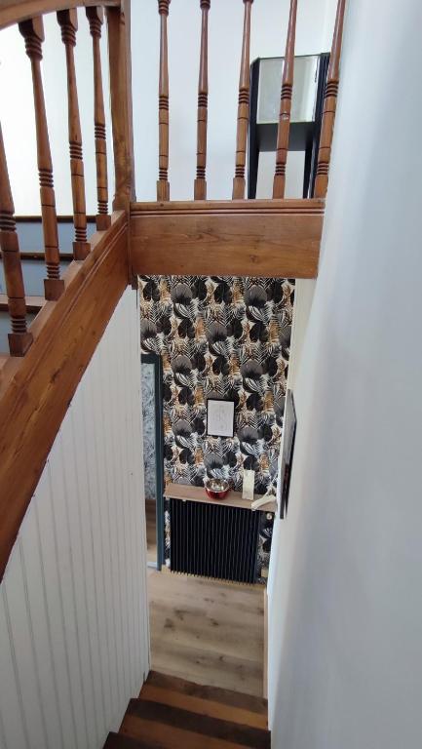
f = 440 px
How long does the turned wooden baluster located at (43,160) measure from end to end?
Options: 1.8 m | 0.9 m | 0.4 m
0.9 m
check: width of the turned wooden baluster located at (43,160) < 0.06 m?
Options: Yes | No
Yes
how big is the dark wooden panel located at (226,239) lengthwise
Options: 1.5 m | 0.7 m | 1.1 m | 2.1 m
0.7 m
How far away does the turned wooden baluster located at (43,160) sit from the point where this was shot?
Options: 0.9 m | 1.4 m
1.4 m
